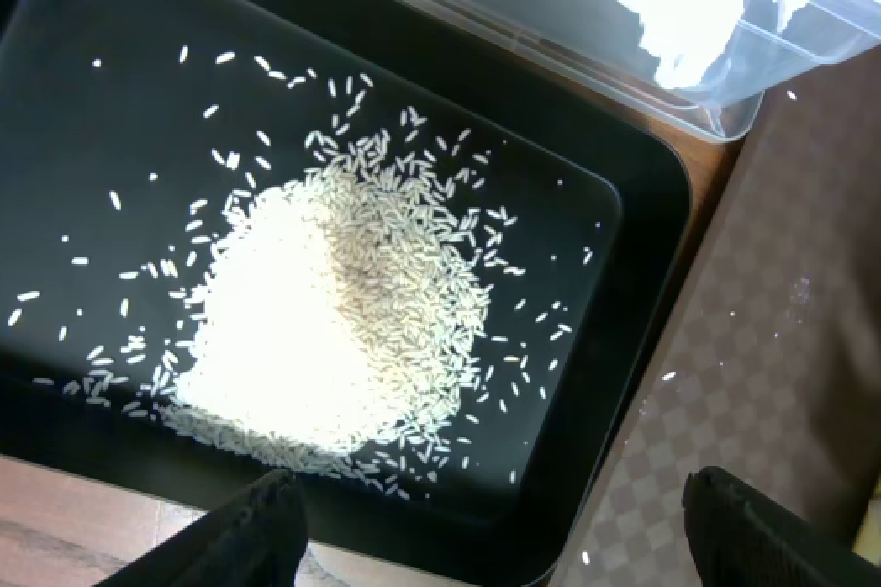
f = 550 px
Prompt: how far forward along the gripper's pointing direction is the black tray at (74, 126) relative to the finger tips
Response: 136mm

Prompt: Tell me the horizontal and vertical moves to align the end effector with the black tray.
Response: left by 153mm, up by 43mm

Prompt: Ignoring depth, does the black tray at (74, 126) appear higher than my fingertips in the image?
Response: yes

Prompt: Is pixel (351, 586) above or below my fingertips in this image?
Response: below

